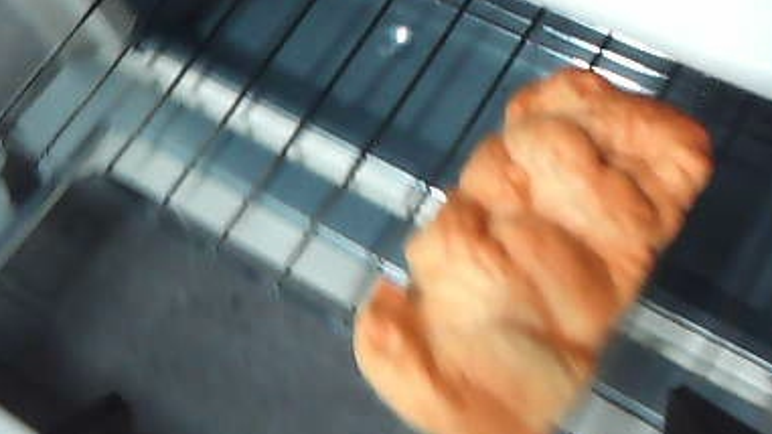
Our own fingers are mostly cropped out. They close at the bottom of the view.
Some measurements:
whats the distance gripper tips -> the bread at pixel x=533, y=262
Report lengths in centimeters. 9.6 cm
